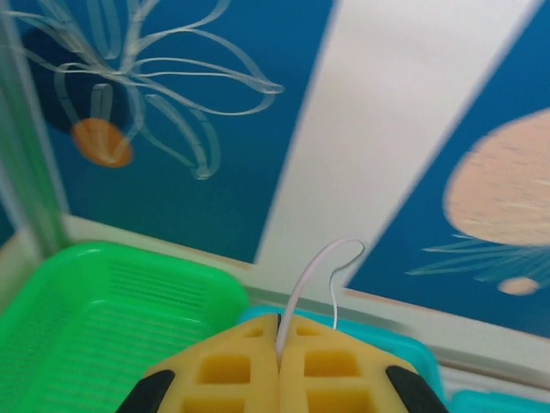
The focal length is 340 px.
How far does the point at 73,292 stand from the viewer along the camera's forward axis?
1.448 ft

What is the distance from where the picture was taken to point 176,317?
0.491 meters

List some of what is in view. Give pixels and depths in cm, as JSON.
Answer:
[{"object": "green basket", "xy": [95, 319], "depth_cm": 46.2}]

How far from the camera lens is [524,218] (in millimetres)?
333

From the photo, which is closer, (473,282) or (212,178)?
(212,178)

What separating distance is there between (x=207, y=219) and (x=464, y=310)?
360 millimetres

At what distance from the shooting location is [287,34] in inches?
9.79

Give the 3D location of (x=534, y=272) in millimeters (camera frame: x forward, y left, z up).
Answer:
(383, -296, -76)

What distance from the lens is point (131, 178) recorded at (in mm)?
370

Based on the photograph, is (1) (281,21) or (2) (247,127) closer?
(1) (281,21)

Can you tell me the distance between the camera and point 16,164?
34.6 centimetres

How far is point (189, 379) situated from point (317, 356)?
0.089 ft

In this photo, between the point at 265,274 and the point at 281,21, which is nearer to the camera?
the point at 281,21

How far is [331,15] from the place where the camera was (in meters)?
0.236

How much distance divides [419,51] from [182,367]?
260 mm

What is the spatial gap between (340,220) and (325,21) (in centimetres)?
20.0

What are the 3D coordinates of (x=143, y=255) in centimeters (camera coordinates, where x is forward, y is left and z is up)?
(44.7, 17.4, -6.6)

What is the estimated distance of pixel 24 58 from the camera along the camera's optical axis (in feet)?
0.949
